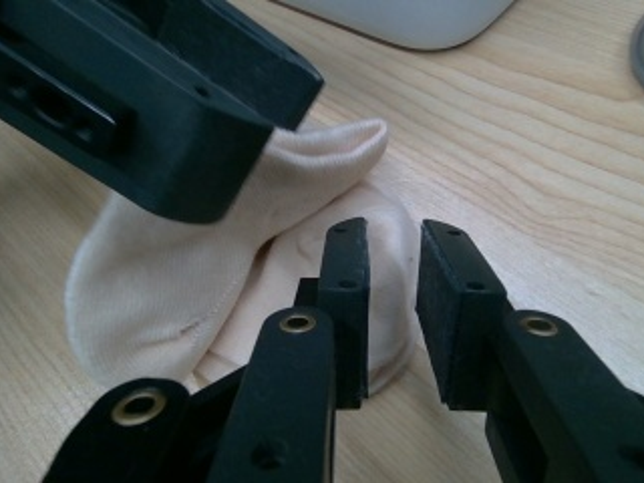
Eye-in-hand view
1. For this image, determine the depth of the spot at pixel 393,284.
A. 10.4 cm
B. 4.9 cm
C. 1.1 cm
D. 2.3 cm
A. 10.4 cm
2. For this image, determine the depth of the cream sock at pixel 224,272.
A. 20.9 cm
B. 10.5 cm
B. 10.5 cm
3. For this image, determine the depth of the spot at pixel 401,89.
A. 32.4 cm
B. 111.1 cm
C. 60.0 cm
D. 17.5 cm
D. 17.5 cm
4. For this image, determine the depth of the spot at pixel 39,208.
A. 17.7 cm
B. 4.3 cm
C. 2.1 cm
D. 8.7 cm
A. 17.7 cm
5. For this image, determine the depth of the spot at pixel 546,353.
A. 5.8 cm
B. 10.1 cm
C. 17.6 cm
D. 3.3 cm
A. 5.8 cm
